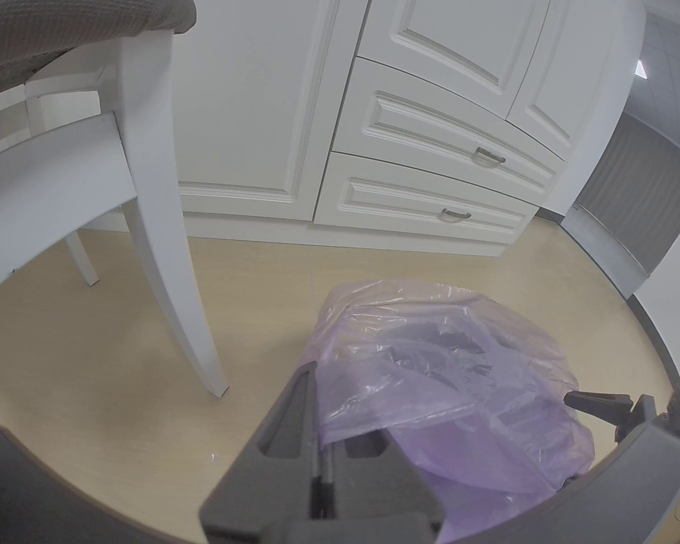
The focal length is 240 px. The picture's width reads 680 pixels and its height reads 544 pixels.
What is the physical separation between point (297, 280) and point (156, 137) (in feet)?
1.514

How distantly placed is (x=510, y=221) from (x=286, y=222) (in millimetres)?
743

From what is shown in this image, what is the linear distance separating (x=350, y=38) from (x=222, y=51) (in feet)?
0.692

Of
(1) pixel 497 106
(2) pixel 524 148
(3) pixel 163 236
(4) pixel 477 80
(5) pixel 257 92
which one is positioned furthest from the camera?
(2) pixel 524 148

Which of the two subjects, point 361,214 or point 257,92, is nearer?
point 257,92

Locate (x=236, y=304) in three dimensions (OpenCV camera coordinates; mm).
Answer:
(-203, 68, 438)

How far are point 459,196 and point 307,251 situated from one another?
0.434 m

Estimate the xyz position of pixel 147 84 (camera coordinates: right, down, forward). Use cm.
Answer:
(-7.4, -7.1, 5.5)

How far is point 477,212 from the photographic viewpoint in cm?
64.1

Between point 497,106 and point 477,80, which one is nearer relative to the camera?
point 477,80

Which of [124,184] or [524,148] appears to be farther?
[524,148]

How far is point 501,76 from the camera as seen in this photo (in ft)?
1.137

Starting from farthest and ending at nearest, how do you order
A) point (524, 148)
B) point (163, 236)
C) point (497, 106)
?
point (524, 148) → point (497, 106) → point (163, 236)

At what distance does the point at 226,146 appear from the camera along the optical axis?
371mm

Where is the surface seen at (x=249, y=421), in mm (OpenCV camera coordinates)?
(-132, 229, 310)

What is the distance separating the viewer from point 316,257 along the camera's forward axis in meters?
0.593

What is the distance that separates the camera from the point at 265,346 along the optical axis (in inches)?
15.85

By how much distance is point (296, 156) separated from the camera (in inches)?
16.55

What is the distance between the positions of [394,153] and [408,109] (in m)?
0.096

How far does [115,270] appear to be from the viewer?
0.383 m

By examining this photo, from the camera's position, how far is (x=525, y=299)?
2.384 feet

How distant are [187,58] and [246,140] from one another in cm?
18.1

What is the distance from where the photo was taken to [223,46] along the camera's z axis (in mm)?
239
